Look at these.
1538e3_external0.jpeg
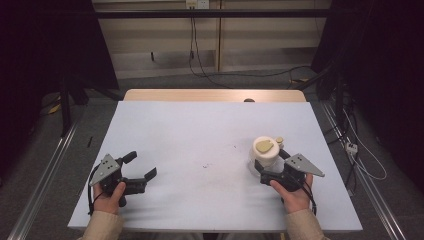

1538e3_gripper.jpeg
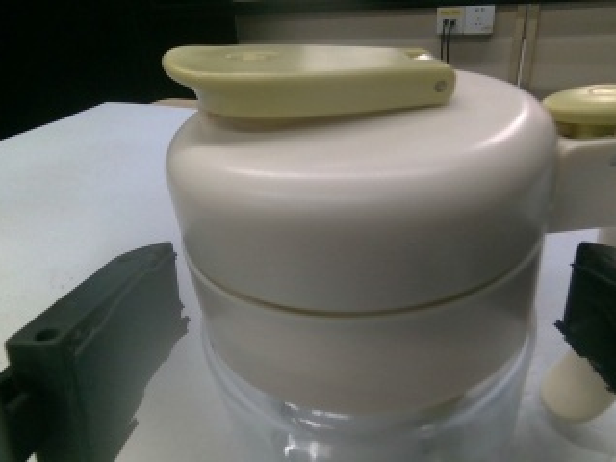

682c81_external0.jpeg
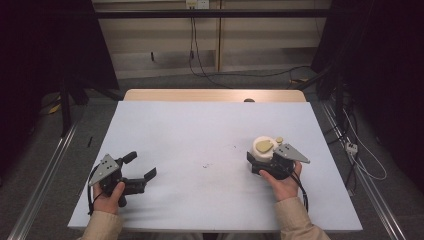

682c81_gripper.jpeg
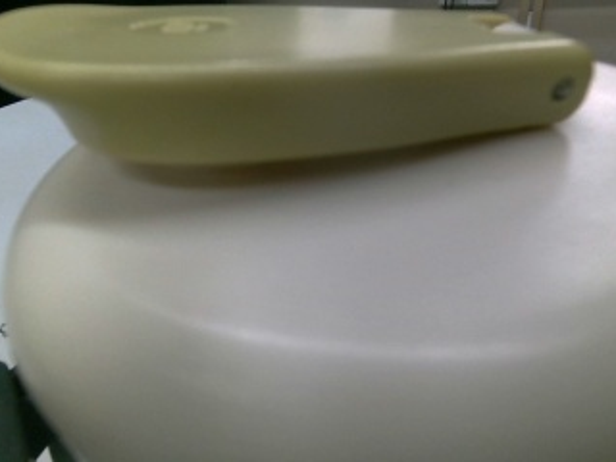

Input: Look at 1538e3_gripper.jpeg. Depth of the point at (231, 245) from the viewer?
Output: About 0.066 metres.
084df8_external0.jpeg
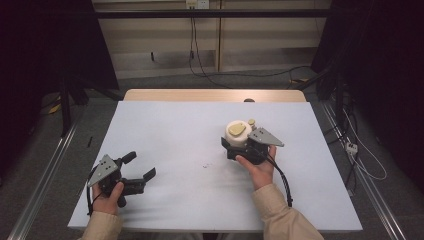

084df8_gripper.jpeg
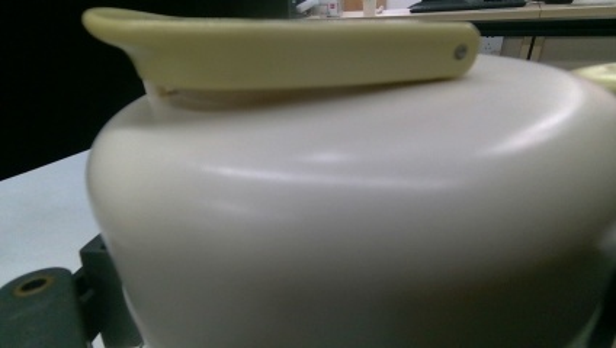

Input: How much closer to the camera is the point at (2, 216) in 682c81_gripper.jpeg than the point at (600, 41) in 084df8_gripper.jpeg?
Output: 0.714 metres.
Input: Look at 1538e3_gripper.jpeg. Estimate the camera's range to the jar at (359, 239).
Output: About 0.059 metres.
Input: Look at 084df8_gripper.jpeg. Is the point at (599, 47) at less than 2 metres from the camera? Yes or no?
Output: Yes.
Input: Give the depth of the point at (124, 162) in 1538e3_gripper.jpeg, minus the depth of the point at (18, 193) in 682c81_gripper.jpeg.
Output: 0.093 metres.
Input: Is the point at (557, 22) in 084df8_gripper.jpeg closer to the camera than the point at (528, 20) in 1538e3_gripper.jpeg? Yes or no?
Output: Yes.
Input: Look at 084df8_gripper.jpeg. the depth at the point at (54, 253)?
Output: About 0.252 metres.
